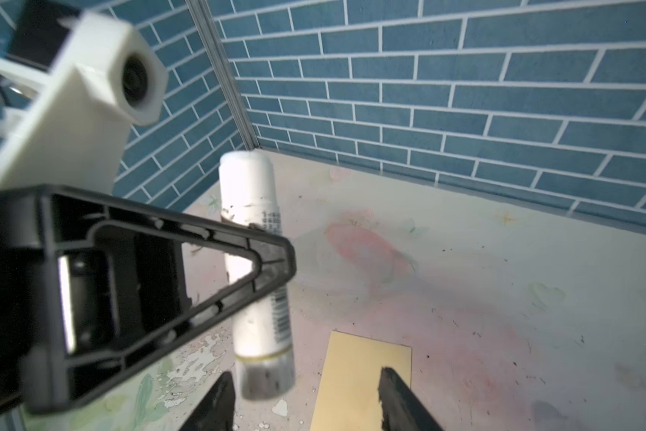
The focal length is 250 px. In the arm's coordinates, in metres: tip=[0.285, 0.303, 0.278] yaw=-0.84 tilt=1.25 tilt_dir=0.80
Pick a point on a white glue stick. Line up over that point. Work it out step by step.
White glue stick: at (259, 327)
Going straight down, the gripper lands: below the image
Offset right in the image: about -0.014 m
Offset up in the image: about 0.016 m
Image right, in the arm's axes = (cos(yaw), sin(yaw)) = (cos(-0.84), sin(-0.84)) = (0.667, -0.745)
Image up, in the arm's axes = (-sin(yaw), cos(yaw)) = (0.745, 0.667)
Move = offset right * image right + offset up * image up = -0.014 * (0.667, -0.745) + 0.016 * (0.745, 0.667) = (0.003, 0.021) m
Goal = tip + move = (0.285, 0.303) + (0.003, 0.021) = (0.288, 0.324) m
Distance to move = sqrt(0.003^2 + 0.021^2) = 0.021 m
Already lined up (within 0.02 m)? 0.021 >= 0.02, so no
